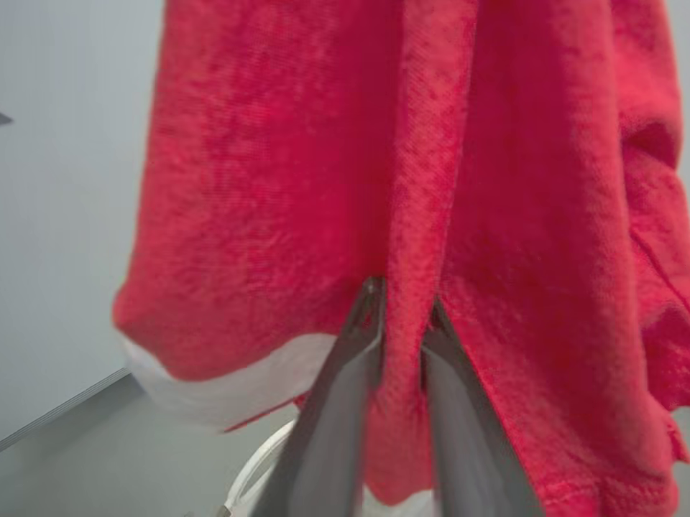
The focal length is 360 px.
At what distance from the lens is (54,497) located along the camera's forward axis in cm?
48.6

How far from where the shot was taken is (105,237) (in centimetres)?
46.3

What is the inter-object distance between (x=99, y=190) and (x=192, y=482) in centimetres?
40.1

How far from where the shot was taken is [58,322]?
0.473 metres

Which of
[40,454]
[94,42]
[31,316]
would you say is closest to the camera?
[94,42]

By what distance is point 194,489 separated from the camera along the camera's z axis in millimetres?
496

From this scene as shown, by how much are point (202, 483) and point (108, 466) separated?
140mm

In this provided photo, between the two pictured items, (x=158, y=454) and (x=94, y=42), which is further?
(x=158, y=454)

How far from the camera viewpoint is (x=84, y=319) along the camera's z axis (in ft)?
1.620

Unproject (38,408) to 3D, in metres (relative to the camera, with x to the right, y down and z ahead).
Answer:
(-0.413, 0.202, 0.503)

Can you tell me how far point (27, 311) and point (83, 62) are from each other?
29.5 cm

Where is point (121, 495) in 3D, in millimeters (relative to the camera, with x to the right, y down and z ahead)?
(-298, 318, 490)

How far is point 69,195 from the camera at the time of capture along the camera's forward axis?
0.417 metres

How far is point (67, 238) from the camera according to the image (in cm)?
43.6

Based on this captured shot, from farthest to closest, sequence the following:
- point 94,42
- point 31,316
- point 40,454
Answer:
point 40,454 > point 31,316 > point 94,42

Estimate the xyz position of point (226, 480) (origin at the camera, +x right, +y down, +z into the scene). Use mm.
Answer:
(-163, 307, 502)

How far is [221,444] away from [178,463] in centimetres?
6.0

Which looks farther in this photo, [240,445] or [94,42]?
[240,445]

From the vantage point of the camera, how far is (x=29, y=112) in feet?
1.223

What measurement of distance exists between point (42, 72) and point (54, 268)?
0.215 meters

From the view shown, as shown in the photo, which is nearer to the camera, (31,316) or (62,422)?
(31,316)

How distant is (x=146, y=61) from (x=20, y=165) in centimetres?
16.9

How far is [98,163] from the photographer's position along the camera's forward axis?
421 mm
